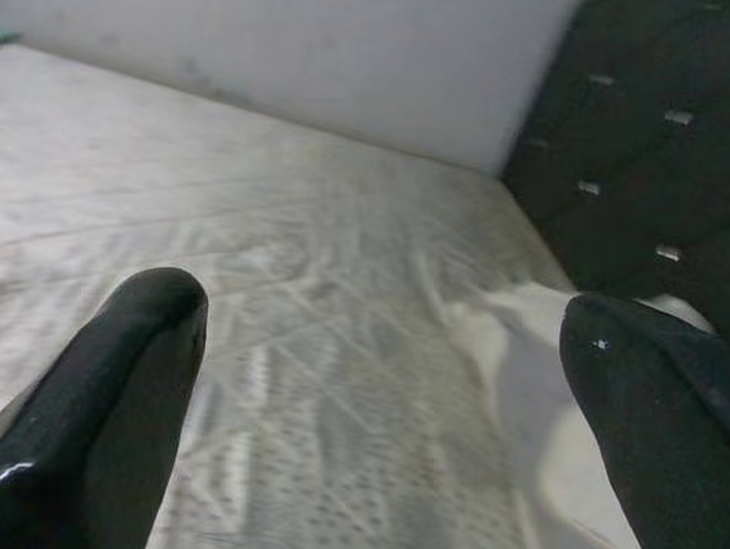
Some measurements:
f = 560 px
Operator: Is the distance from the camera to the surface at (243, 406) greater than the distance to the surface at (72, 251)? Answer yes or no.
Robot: No.
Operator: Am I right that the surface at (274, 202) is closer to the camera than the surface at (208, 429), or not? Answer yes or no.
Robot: No.
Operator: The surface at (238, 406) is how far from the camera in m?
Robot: 0.579
